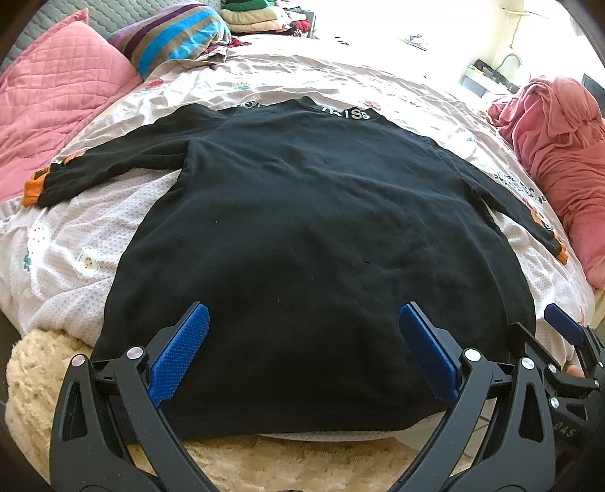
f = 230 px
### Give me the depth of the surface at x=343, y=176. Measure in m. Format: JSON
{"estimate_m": 0.245}

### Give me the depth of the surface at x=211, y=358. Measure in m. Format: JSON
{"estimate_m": 0.118}

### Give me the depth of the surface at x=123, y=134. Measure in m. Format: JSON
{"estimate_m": 0.271}

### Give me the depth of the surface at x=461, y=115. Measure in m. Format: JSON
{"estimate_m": 0.546}

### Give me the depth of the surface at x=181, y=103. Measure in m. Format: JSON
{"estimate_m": 0.346}

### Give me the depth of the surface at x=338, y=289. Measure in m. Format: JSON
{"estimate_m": 0.158}

